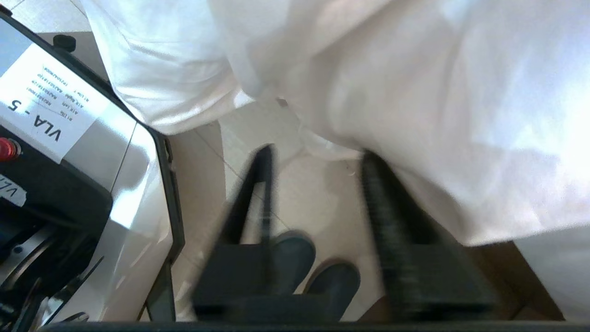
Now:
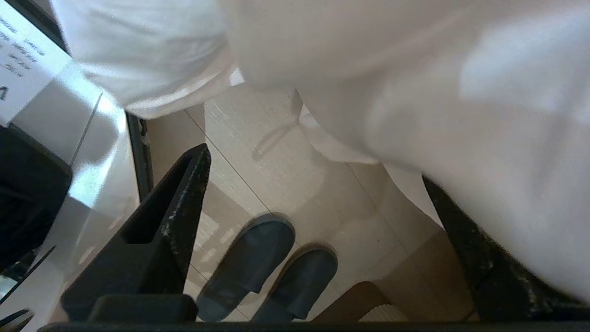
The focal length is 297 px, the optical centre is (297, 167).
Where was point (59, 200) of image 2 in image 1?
[102, 224]
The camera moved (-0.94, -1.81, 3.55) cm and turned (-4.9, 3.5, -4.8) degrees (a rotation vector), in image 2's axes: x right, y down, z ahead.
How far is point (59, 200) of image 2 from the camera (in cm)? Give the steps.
In image 1: (102, 224)
Lens distortion: small
Without the rotation = (102, 224) rotated by (4.9, -3.5, 4.8) degrees = (74, 182)
Shift in y = 182 − 200 = -18 px
Pixels from centre = 182 − 167 = 15 px
Depth = (focal length × move down − pixels from centre × move ahead) / shift = (297 × (-1.81) − 15 × 3.55) / (-18) = (-537.57 − 53.25) / (-18) = -590.82 / (-18) = 32.8 cm
